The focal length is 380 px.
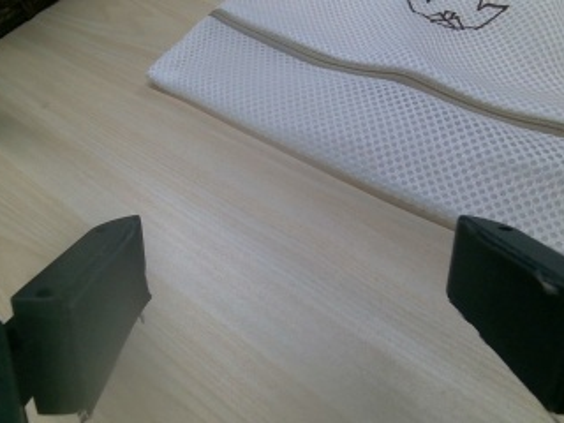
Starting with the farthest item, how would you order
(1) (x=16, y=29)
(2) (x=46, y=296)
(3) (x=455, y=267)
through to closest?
(1) (x=16, y=29) > (3) (x=455, y=267) > (2) (x=46, y=296)

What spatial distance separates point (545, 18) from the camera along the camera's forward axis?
0.24 m

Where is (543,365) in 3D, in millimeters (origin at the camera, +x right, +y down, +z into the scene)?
(49, 29, 74)

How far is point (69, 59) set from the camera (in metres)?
0.27

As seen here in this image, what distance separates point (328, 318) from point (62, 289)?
0.12 meters

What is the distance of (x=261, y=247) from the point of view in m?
0.18

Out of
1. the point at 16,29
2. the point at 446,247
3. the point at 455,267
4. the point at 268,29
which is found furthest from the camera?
the point at 16,29

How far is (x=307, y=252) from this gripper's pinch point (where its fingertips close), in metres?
0.06

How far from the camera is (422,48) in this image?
23.4cm

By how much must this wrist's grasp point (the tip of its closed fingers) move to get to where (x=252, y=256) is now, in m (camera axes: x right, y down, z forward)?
(-0.017, 0.014, 0.062)

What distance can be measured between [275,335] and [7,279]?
0.13m

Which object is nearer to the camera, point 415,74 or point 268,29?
point 415,74

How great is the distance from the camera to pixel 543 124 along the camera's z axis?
199mm

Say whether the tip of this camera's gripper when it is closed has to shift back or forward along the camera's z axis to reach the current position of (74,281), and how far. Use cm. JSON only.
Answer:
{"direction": "back", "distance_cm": 4.7}

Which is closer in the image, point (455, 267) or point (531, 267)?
point (531, 267)

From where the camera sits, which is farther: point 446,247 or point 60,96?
point 60,96

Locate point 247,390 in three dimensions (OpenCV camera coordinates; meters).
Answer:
(-0.013, 0.069, 0.146)

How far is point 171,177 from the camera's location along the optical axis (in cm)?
20.2

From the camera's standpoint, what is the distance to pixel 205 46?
25.5cm

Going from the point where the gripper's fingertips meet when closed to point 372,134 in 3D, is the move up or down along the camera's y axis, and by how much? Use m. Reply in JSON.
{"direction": "up", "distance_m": 0.047}

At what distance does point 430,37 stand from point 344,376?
20.5cm

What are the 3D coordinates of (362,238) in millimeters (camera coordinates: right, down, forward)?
(36, 12, 175)

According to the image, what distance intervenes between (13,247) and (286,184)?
0.14m

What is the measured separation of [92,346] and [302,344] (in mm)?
100

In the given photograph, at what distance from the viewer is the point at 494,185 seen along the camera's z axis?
0.18 metres

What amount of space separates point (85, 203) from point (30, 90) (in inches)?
4.56

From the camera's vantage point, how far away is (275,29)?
10.04 inches
